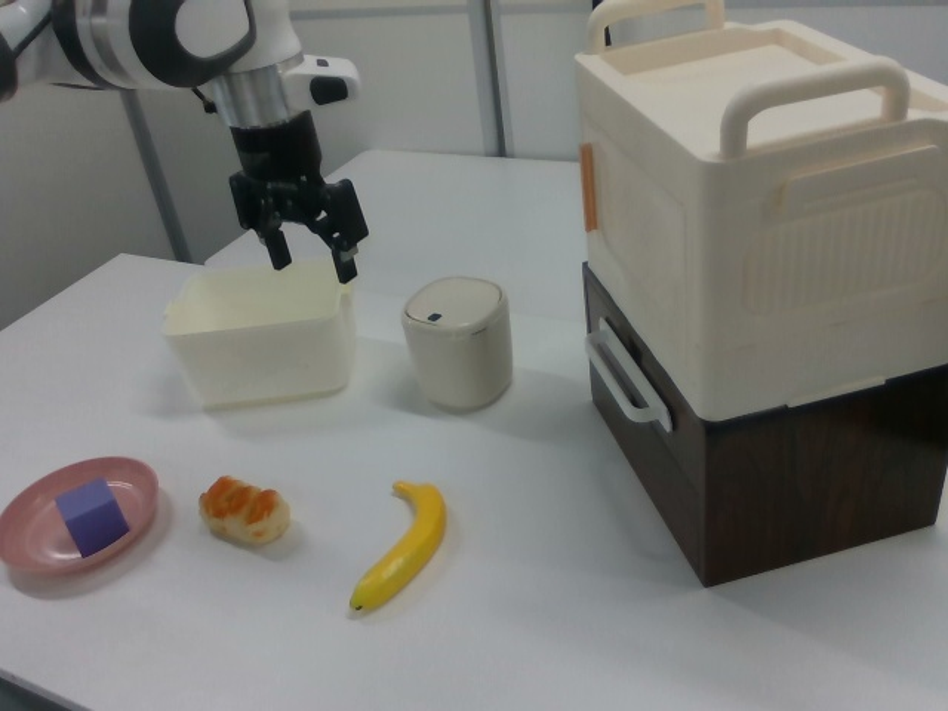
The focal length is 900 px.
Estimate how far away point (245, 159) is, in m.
0.82
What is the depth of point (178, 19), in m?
0.67
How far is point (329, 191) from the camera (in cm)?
81.7
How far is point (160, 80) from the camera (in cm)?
69.0
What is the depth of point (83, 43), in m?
0.69
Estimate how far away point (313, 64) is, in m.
0.80
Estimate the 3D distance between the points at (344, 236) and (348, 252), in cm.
3.0
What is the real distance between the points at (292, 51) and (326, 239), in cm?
17.2
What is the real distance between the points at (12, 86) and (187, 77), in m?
0.14
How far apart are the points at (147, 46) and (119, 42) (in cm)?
2.3
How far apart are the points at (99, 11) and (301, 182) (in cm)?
22.4
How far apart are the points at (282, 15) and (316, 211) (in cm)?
17.6
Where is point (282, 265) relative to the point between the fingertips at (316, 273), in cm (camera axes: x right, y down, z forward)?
-3.9, -0.9, 1.9
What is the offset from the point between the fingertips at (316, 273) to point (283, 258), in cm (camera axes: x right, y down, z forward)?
-3.7, -1.7, 1.9
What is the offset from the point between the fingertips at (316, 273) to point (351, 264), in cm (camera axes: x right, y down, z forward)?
4.2, -0.5, -4.2
